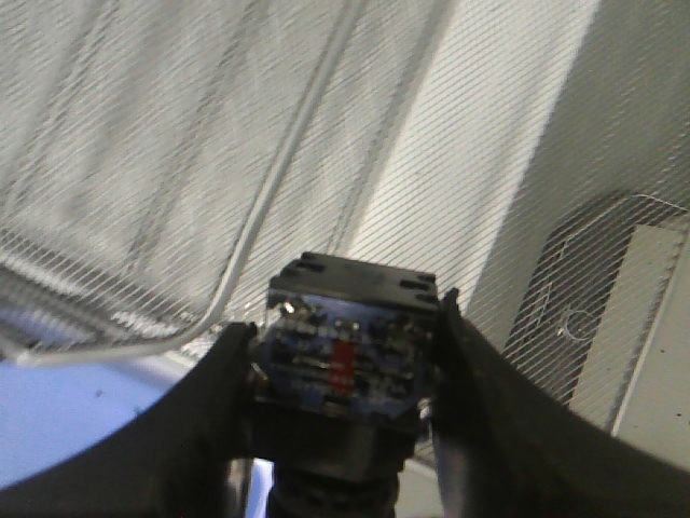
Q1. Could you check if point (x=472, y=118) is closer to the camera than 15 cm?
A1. No.

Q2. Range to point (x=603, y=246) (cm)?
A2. Around 34.3 cm.

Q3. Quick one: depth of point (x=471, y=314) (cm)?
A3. Around 34.6 cm.

